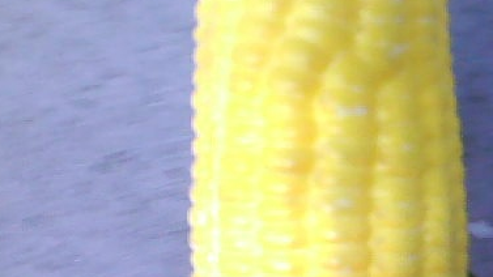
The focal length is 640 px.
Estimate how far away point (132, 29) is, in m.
0.234
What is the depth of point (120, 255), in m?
0.225
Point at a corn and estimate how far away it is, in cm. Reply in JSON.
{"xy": [330, 241], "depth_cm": 8.8}
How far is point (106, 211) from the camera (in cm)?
22.7
